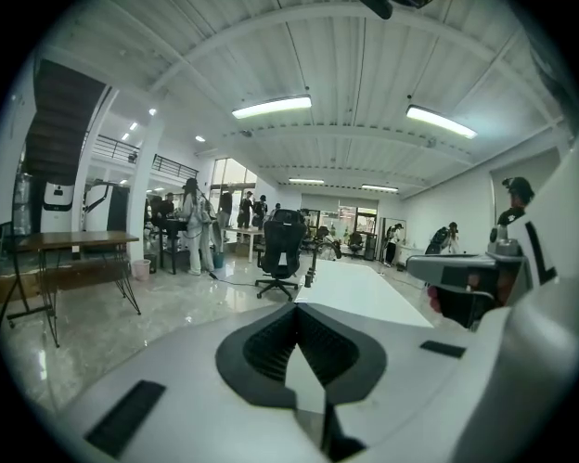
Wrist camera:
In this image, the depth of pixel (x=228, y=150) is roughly 3.163 m.
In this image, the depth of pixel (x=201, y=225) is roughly 2.134 m.
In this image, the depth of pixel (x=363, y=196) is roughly 4.570 m.
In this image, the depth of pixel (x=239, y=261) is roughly 3.285 m.
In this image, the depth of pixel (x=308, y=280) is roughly 0.938 m.
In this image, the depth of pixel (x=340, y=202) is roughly 4.717 m.
